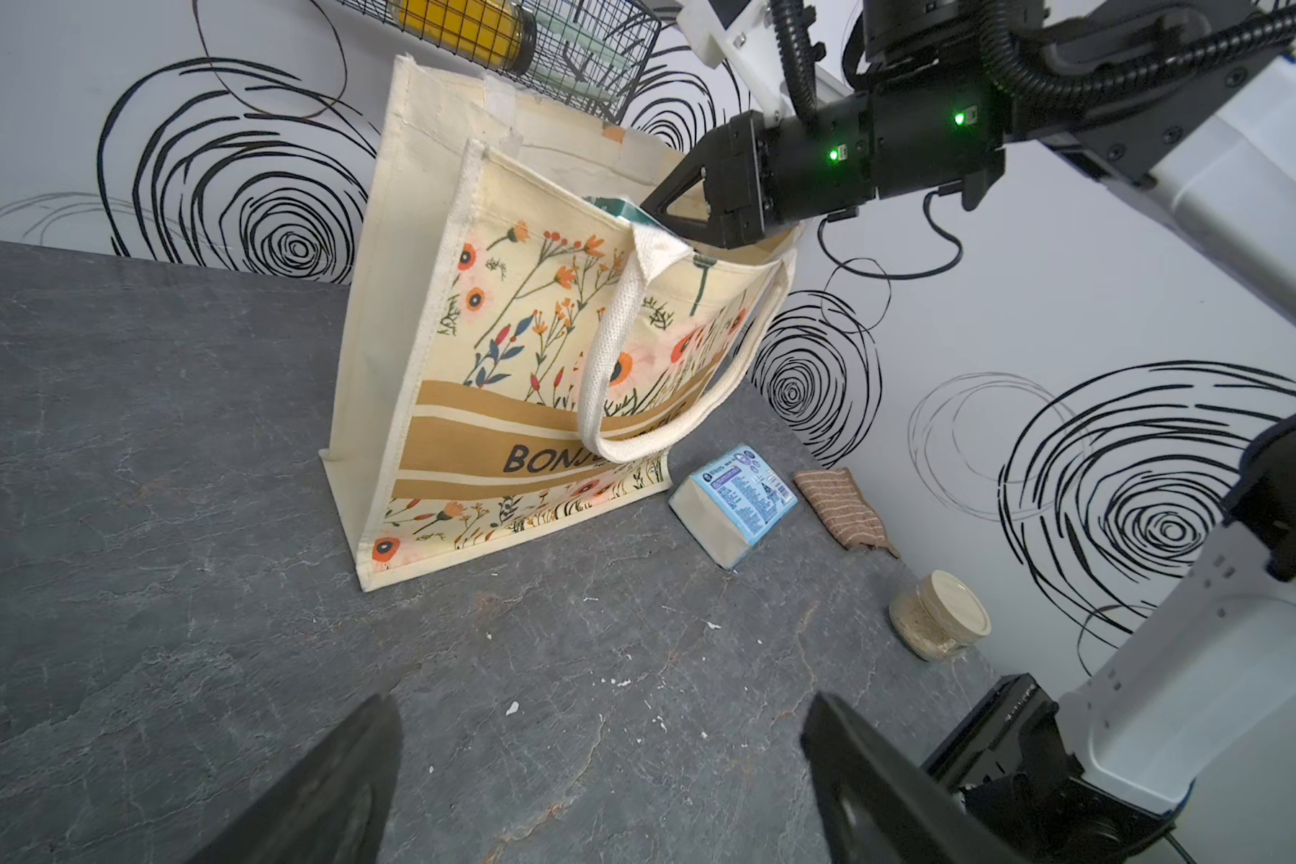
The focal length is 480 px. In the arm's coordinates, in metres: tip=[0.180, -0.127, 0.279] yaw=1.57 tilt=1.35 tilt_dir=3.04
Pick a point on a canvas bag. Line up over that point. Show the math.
Canvas bag: at (436, 417)
Where the gripper would land: below the picture
Error right in the picture ≈ -0.059 m
Error up in the picture ≈ 0.192 m
Picture right, in the arm's axes = (cos(yaw), sin(yaw)) = (cos(1.57), sin(1.57)) = (0.001, 1.000)
Picture up, in the arm's axes = (-sin(yaw), cos(yaw)) = (-1.000, 0.001)
Move = error right × picture right + error up × picture up = -0.059 × (0.001, 1.000) + 0.192 × (-1.000, 0.001) = (-0.192, -0.059) m
Goal = tip + move = (0.180, -0.127) + (-0.192, -0.059) = (-0.012, -0.186) m
Distance to move = √((-0.192)² + (-0.059)²) = 0.201 m
Lined up before moving (within 0.02 m)? 0.201 ≥ 0.02, so no
